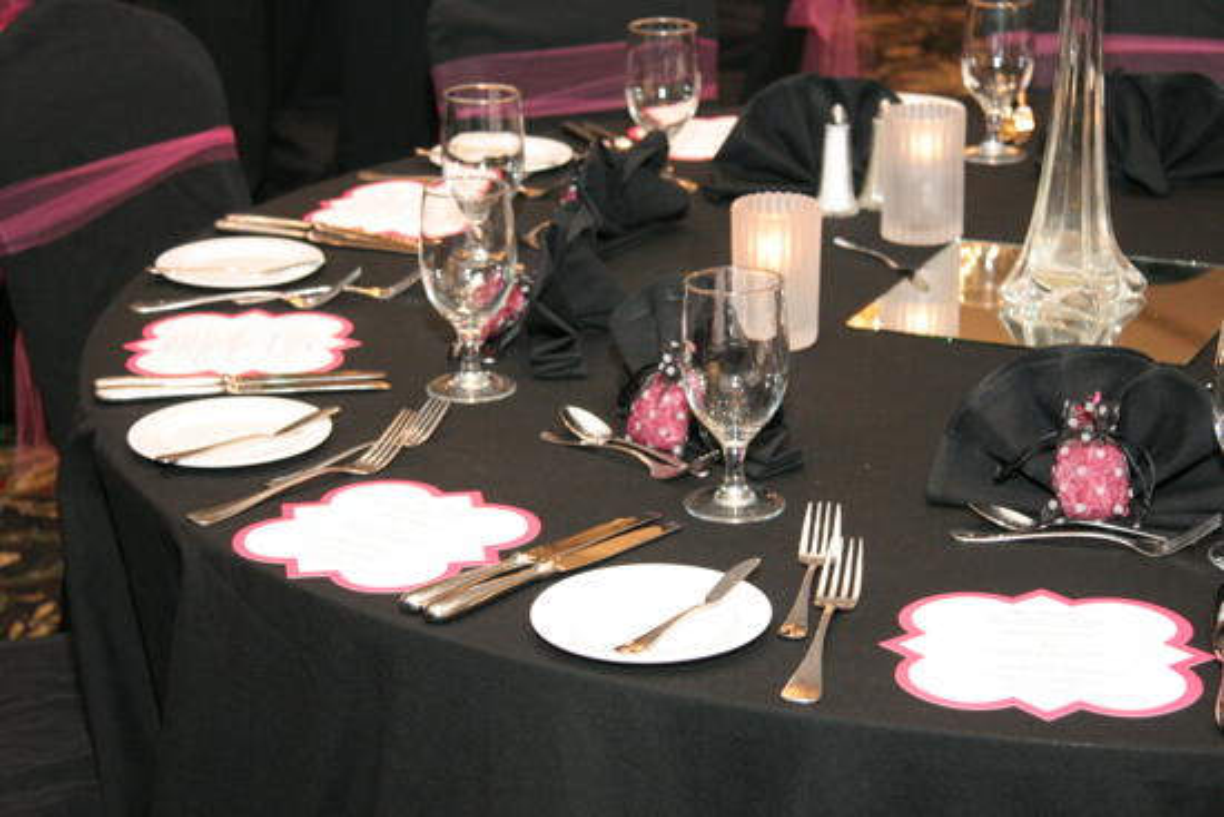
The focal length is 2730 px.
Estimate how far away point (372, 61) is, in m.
4.340
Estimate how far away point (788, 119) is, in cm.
275.1
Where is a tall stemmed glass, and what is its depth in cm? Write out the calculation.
Position in the image: (733, 379)
Edge pixels: (733, 268), (733, 524)
Size in pixels = 524 - 268 = 256 px
Real size ~ 17.9 cm
Distance = focal length * real size / size in pixels = 2730 * 17.9 / 256 = 190.9 cm
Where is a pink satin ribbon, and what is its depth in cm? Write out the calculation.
Position in the image: (566, 76)
Edge pixels: (435, 76), (717, 74)
Size in pixels = sqrt((717 - 435)**2 + (76 - 74)**2) = 282 px
Real size ~ 35.1 cm
Distance = focal length * real size / size in pixels = 2730 * 35.1 / 282 = 339.8 cm
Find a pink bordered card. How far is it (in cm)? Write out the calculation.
Position in the image: (386, 535)
Edge pixels: (234, 544), (539, 526)
Size in pixels = sqrt((539 - 234)**2 + (544 - 526)**2) = 306 px
Real size ~ 21.8 cm
Distance = focal length * real size / size in pixels = 2730 * 21.8 / 306 = 194.5 cm
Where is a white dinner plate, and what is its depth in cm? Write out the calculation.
Position in the image: (642, 608)
Edge pixels: (532, 613), (771, 615)
Size in pixels = sqrt((771 - 532)**2 + (615 - 613)**2) = 239 px
Real size ~ 15.9 cm
Distance = focal length * real size / size in pixels = 2730 * 15.9 / 239 = 181.6 cm
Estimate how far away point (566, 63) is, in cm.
339.5
